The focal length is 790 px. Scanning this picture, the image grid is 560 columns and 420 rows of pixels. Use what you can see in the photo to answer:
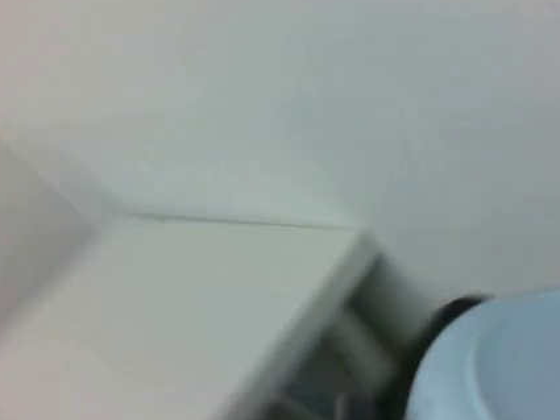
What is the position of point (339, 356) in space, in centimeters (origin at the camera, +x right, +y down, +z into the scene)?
(6.0, 14.7, 79.5)

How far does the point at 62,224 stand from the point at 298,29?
748mm

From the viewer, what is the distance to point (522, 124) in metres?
0.492

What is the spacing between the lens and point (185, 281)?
921 millimetres

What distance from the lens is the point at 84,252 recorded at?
1171 millimetres

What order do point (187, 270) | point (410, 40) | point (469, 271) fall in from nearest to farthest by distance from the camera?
point (410, 40)
point (469, 271)
point (187, 270)

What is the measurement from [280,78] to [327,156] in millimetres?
85

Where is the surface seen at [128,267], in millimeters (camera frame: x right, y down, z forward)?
(-199, 76, 1043)

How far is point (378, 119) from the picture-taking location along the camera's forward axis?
568 mm

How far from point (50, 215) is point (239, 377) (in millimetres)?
545

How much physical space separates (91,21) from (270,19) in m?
0.213

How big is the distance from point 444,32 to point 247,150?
0.287 m

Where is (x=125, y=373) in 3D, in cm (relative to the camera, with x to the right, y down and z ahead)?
(-16.8, 17.9, 86.5)

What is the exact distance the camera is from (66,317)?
1.053 m

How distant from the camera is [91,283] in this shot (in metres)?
1.078

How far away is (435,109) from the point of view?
1.724 ft

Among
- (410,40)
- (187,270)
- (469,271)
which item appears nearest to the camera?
(410,40)

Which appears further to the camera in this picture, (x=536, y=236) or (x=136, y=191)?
(x=136, y=191)

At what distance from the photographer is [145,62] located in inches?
26.85

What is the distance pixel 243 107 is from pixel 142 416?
0.336 meters

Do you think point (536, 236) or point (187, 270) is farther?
point (187, 270)

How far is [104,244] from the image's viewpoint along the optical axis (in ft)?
3.760
